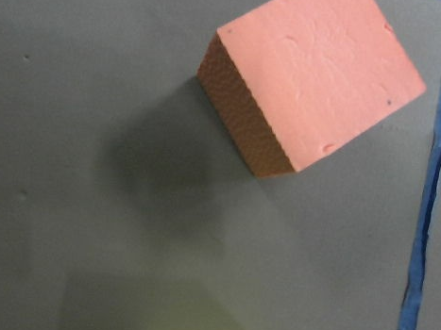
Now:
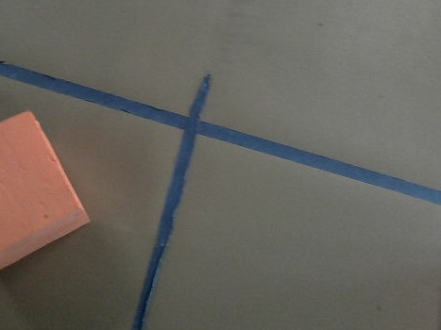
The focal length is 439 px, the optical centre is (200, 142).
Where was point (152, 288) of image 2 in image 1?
[434, 196]
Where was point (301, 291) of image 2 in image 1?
out of view
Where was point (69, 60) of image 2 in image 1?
out of view
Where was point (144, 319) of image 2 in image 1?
[426, 232]
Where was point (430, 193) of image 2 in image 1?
out of view
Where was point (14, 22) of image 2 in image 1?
out of view
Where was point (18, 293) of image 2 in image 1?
[284, 202]
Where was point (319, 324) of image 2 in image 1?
out of view
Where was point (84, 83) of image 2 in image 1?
out of view
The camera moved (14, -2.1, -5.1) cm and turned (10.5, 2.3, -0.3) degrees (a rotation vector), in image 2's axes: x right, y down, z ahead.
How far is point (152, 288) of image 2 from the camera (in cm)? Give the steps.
Match in image 1: (434, 196)
Lens distortion: small
Corrected for the turn = (434, 196) rotated by (-10.5, -2.3, 0.3) degrees = (420, 280)
Shift in x = 420 − 152 = 268 px
Pixels from centre = 420 − 200 = 220 px
Depth = (focal length × move right − pixels from centre × move ahead) ÷ shift = (439 × 14 − 220 × (-5.1)) ÷ 268 = (6146 − (-1122)) ÷ 268 = 7268 ÷ 268 = 27.1 cm
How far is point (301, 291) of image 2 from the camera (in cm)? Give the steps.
Match in image 1: out of view, so can't triangulate
Estimated depth ≈ 28.5 cm
